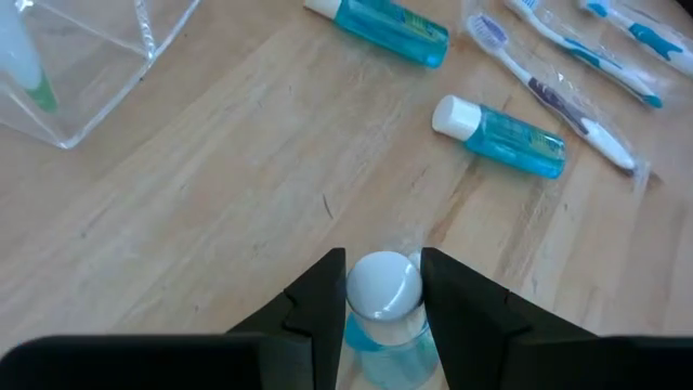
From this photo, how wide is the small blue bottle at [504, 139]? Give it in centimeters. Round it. About 3 cm.
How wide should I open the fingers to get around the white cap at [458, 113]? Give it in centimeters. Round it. About 3 cm.
